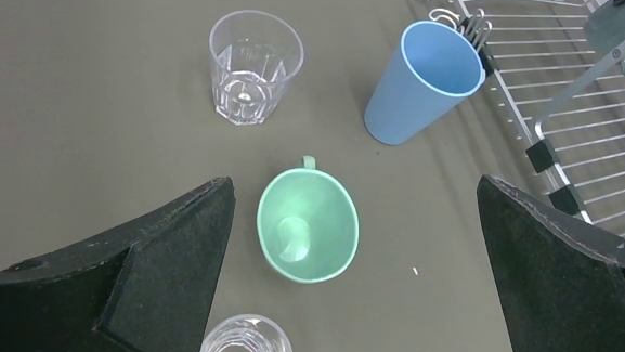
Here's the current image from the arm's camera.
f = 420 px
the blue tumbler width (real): 3 inches
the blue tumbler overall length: 5 inches
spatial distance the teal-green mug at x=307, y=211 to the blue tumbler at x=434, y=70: 8 inches
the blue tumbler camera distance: 18 inches
